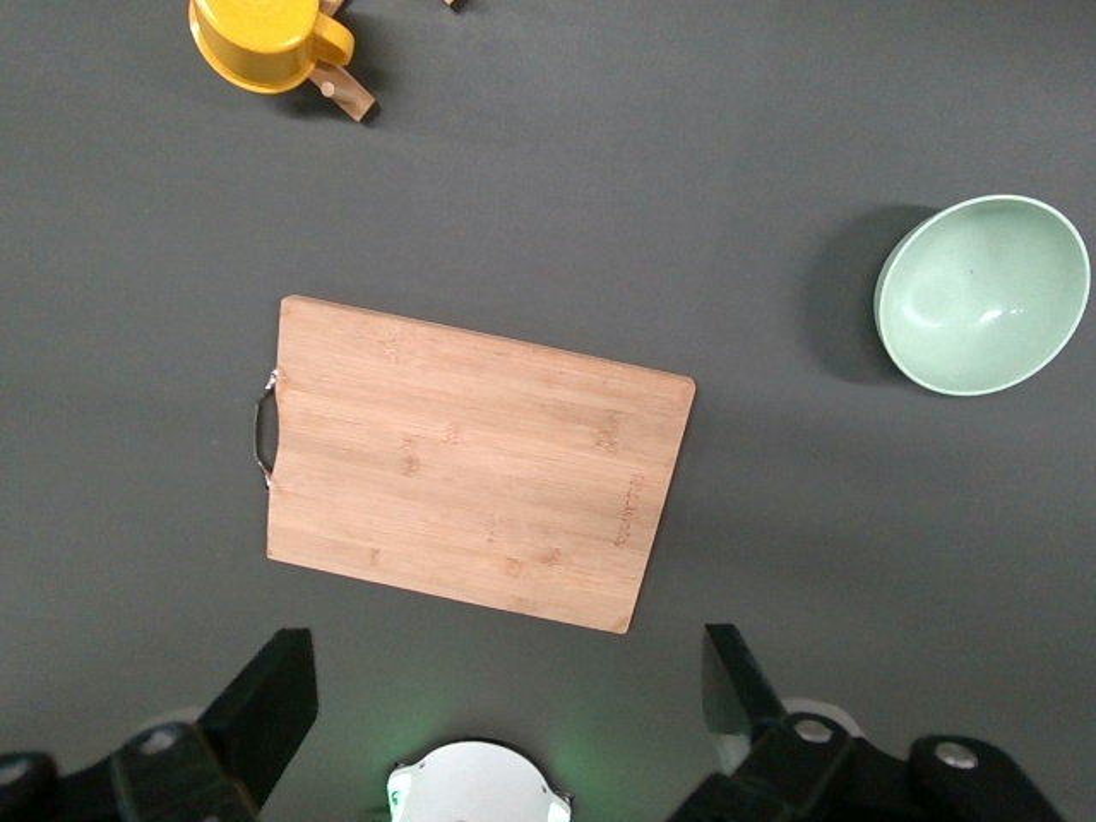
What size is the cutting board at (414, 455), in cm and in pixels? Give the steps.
Real size ≈ 32.4 cm
Edge pixels: (280, 427), (662, 507)
Size in the image = √((662 - 280)² + (507 - 427)²) = 390 px
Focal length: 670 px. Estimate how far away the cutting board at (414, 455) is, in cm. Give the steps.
Distance = focal length · real size / size in the image = 670 · 32.4 / 390 = 55.7 cm
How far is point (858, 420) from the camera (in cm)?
52.6
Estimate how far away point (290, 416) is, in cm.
54.7
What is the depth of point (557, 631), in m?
0.603
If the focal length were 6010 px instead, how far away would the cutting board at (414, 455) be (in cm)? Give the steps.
Distance = focal length · real size / size in the image = 6010 · 32.4 / 390 = 499.3 cm
